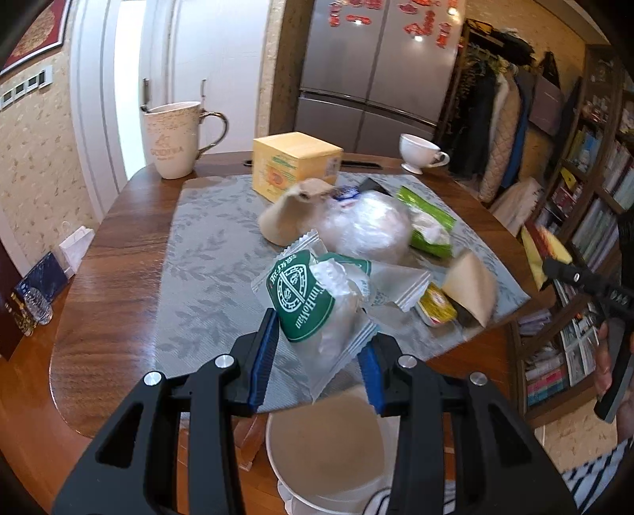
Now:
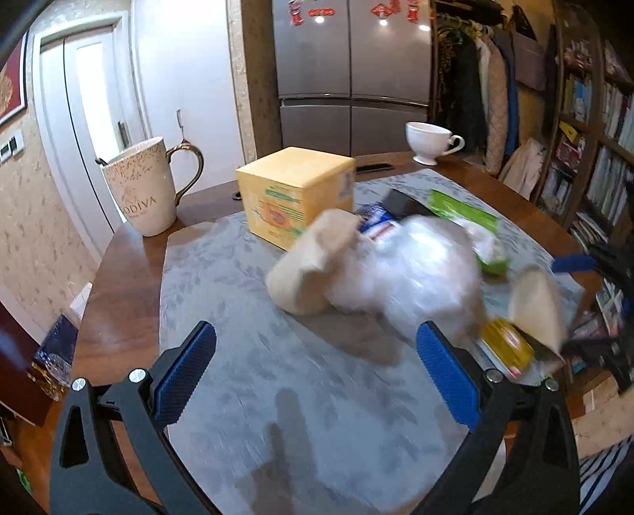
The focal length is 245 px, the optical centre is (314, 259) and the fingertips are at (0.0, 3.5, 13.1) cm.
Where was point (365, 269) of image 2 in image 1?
[328, 215]
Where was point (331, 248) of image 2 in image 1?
[306, 192]
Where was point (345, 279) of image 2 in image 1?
[313, 220]
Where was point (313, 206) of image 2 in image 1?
[304, 174]
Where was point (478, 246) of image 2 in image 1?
[425, 230]
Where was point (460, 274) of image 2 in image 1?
[392, 229]
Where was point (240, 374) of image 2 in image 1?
[225, 275]
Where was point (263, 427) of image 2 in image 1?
[232, 312]
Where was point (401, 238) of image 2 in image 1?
[357, 202]
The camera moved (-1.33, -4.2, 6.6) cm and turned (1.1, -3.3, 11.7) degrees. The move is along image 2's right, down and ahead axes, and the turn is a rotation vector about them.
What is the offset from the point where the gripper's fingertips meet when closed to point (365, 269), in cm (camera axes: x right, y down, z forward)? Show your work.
Match in image 1: (328, 215)
Lens distortion: small
Corrected for the turn = (328, 215) rotated by (-1.1, 3.3, -11.7) degrees = (333, 216)
Shift in y = 216 - 269 = -53 px
Pixels from centre = 216 - 259 = -43 px
Depth = (focal length * move down - pixels from centre * move ahead) / shift = (245 * (-4.2) - (-43) * 6.6) / (-53) = (-1029 - (-283.8)) / (-53) = -745.2 / (-53) = 14.1 cm
Right of the camera = (x - centre x) * depth / focal length = (365 - 314) * 14.1 / 245 = 2.9 cm
Down from the camera = (y - centre y) * depth / focal length = (269 - 259) * 14.1 / 245 = 0.6 cm
Offset = (right, down, depth) - fingertips = (2.9, 0.6, 14.1) - (0.0, 3.5, 13.1) = (2.9, -2.9, 1.0) cm
If I closed now, would that point be between the fingertips? no
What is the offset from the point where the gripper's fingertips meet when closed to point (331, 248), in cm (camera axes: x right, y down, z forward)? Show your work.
Match in image 1: (306, 192)
Lens distortion: small
Corrected for the turn = (306, 192) rotated by (-1.1, 3.3, -11.7) degrees = (307, 199)
Shift in y = 199 - 248 = -49 px
Pixels from centre = 199 - 259 = -60 px
Depth = (focal length * move down - pixels from centre * move ahead) / shift = (245 * (-4.2) - (-60) * 6.6) / (-49) = (-1029 - (-396)) / (-49) = -633 / (-49) = 12.9 cm
Right of the camera = (x - centre x) * depth / focal length = (331 - 314) * 12.9 / 245 = 0.9 cm
Down from the camera = (y - centre y) * depth / focal length = (248 - 259) * 12.9 / 245 = -0.6 cm
Offset = (right, down, depth) - fingertips = (0.9, -0.6, 12.9) - (0.0, 3.5, 13.1) = (0.9, -4.1, -0.2) cm
If I closed now, would that point be between the fingertips? no
